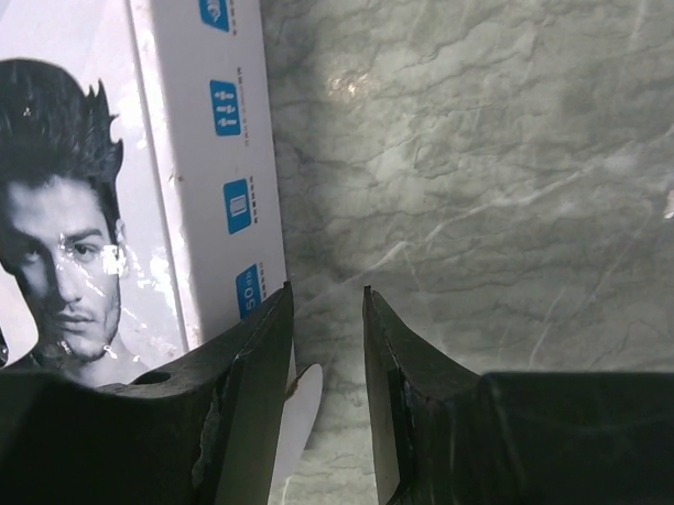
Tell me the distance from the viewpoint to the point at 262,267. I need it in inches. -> It's 6.0 in away.
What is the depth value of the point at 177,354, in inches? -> It's about 4.9 in away.
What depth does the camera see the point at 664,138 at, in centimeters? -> Maybe 12.5 cm.
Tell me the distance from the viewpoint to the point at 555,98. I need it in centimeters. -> It's about 13.0 cm away.
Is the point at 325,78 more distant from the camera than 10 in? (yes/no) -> no
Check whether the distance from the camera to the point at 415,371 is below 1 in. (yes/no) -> no
